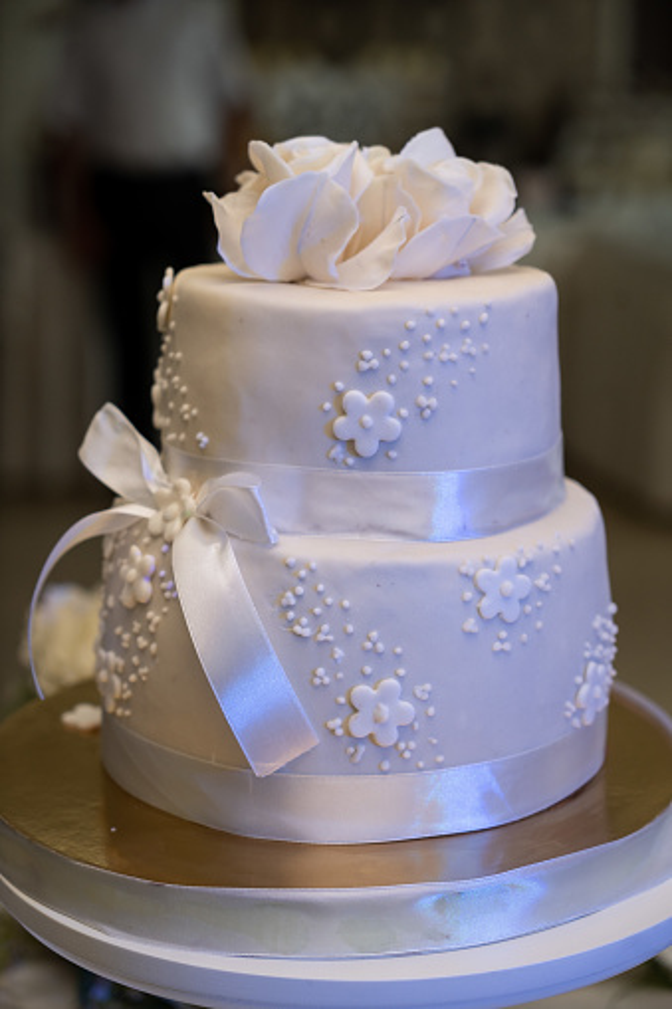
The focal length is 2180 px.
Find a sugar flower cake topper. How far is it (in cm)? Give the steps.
Position in the image: (369, 213)
Edges: (215, 213), (524, 213)
Size in pixels = 524 - 215 = 309 px
Real size ≈ 13.9 cm
Depth = focal length * real size / size in pixels = 2180 * 13.9 / 309 = 98.1 cm
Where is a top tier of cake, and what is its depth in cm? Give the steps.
Position in the image: (359, 373)
Edges: (157, 369), (558, 373)
Size in pixels = sqrt((558 - 157)^2 + (373 - 369)^2) = 401 px
Real size ≈ 17.8 cm
Depth = focal length * real size / size in pixels = 2180 * 17.8 / 401 = 96.8 cm
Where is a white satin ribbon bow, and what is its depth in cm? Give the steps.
Position in the image: (203, 585)
Edges: (104, 407), (294, 756)
Size in pixels = sqrt((294 - 104)^2 + (756 - 407)^2) = 397 px
Real size ≈ 17.3 cm
Depth = focal length * real size / size in pixels = 2180 * 17.3 / 397 = 95.0 cm
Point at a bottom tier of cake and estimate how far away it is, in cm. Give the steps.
Position in the image: (355, 676)
Edges: (102, 684), (609, 665)
Size in pixels = sqrt((609 - 102)^2 + (684 - 665)^2) = 507 px
Real size ≈ 22.6 cm
Depth = focal length * real size / size in pixels = 2180 * 22.6 / 507 = 97.2 cm
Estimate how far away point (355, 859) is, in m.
0.949
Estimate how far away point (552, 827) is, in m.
0.984
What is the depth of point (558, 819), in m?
0.994
